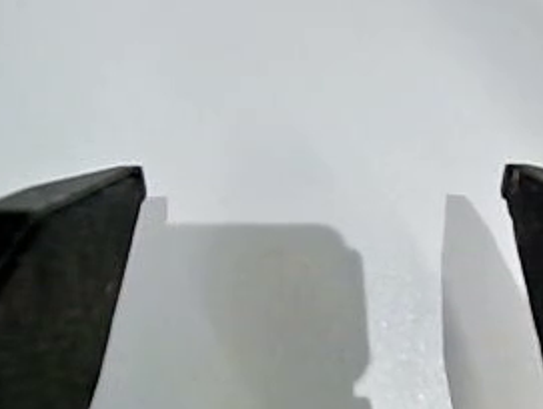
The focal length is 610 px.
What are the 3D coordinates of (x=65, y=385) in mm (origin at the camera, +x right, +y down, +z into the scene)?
(-25, 22, 80)

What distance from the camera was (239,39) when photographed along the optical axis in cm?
14.0

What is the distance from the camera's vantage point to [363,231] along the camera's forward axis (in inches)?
4.80

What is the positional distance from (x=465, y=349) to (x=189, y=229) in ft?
0.189

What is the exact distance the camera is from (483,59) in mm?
134

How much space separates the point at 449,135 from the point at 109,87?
0.250 feet

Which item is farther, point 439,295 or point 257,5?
point 257,5

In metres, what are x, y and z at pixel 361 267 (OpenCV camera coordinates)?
(0.018, 0.012, 0.119)

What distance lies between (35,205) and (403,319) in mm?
69

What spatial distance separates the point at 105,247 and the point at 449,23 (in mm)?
95

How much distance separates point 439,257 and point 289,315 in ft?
0.103

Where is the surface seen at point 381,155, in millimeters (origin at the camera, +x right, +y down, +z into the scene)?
(23, -10, 127)

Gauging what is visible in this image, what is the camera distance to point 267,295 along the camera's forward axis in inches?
4.67

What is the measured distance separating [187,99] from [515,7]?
81mm

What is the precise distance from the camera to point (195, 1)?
0.476ft

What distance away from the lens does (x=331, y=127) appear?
13.1cm

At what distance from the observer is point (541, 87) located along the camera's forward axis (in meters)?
0.131

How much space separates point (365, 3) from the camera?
0.466 ft

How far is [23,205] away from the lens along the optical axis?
0.255 ft
